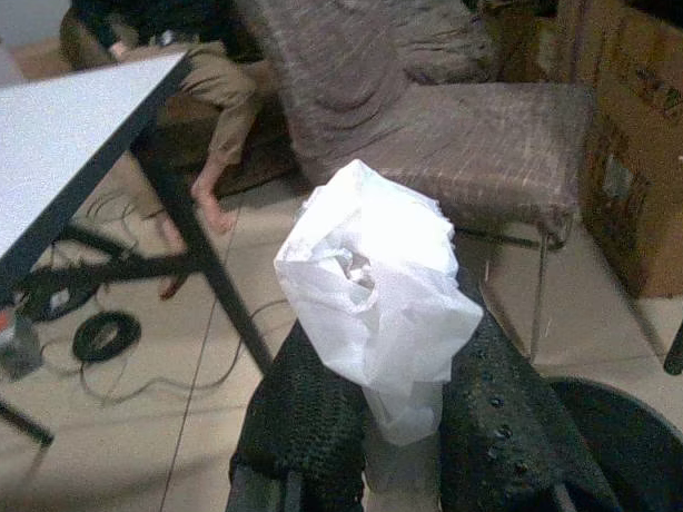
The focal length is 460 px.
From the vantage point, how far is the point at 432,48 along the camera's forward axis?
1.08 m

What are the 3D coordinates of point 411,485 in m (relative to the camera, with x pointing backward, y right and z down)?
(-0.071, 0.011, 0.036)

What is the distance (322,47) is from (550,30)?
2.544ft

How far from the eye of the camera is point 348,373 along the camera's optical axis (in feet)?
0.21

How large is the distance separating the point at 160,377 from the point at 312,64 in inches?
28.74

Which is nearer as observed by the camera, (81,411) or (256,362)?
(256,362)

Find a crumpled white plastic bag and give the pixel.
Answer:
(372,281)

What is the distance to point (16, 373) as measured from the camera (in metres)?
1.07

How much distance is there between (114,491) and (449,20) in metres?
1.32

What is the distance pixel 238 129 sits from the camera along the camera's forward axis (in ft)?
4.08

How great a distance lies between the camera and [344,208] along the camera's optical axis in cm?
7.0

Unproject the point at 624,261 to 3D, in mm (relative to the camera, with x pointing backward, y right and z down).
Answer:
(-925, 586, 10)

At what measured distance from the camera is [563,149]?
692 millimetres

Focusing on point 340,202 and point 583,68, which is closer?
point 340,202

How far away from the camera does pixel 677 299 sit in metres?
0.91

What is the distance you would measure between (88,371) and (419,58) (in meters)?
1.06

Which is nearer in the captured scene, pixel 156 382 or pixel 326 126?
pixel 326 126

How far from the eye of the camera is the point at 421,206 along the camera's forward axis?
0.250 feet
